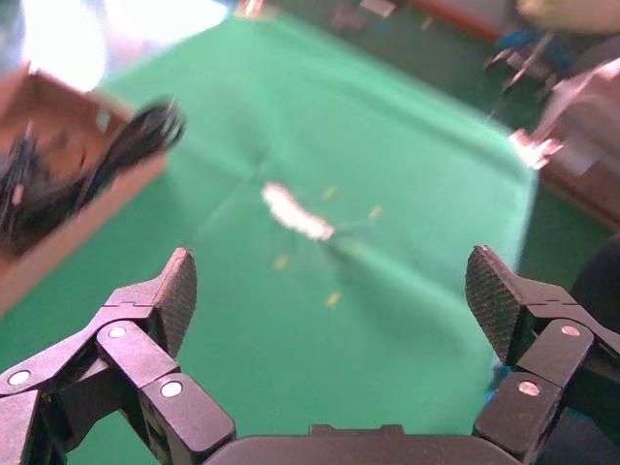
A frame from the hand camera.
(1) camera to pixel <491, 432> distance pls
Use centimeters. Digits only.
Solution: 7.5
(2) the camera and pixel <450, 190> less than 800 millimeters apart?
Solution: Yes
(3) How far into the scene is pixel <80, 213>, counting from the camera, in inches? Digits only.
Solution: 14.4
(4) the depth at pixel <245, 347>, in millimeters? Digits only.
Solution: 389
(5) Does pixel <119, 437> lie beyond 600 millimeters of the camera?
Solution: No
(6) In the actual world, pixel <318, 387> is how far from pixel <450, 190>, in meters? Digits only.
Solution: 0.313
